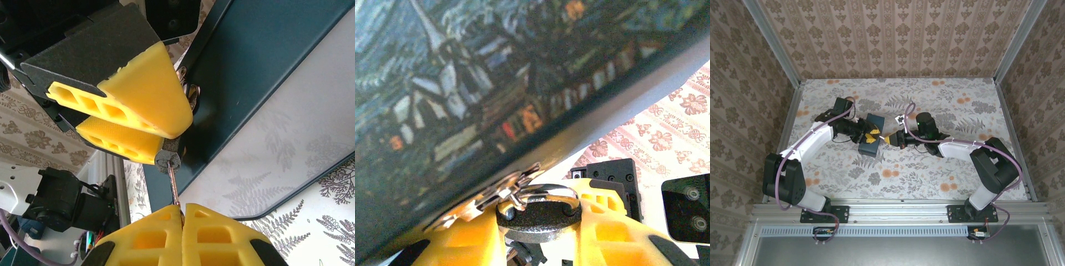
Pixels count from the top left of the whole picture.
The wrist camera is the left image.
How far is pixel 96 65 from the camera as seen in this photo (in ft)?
0.279

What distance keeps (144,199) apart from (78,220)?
0.123 m

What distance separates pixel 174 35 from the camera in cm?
16.8

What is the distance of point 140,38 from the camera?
0.305 feet

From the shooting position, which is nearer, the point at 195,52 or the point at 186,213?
the point at 186,213

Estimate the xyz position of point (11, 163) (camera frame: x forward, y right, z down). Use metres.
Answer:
(0.651, -0.508, 0.092)

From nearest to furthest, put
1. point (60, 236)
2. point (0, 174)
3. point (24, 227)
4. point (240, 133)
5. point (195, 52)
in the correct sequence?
point (240, 133)
point (195, 52)
point (0, 174)
point (60, 236)
point (24, 227)

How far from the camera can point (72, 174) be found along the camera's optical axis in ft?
1.275

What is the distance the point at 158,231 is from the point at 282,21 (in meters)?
0.099

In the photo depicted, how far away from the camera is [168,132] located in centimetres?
9.4

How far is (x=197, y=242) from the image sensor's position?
6.3 centimetres

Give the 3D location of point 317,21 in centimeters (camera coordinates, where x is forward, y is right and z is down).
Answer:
(8.1, 5.3, -4.2)

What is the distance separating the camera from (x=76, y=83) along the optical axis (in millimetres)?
83

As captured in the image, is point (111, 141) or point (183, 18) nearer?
point (111, 141)

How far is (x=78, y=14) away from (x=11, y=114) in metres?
0.626

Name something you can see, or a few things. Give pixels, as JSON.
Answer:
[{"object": "key", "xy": [173, 186]}]

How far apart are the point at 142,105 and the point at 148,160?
5.1 cm

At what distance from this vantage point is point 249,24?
0.355 feet
